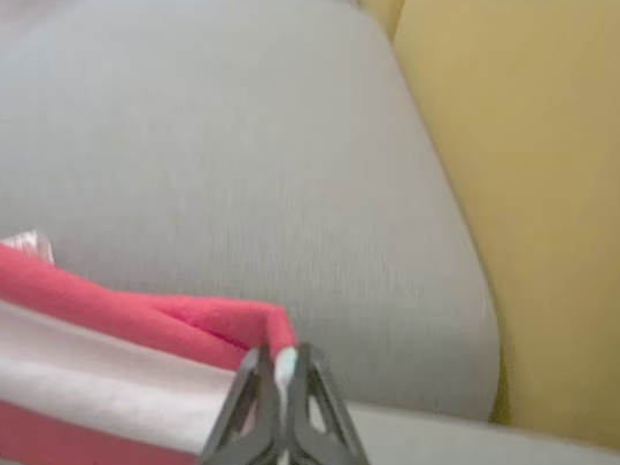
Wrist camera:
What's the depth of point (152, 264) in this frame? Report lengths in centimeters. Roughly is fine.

39 centimeters.

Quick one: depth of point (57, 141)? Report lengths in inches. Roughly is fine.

18 inches.

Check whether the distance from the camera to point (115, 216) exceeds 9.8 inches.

Yes.

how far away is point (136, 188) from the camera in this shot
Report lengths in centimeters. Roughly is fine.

44 centimeters.

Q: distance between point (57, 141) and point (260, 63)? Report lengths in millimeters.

337 millimeters.

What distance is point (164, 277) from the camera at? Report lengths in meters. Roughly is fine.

0.39 meters.

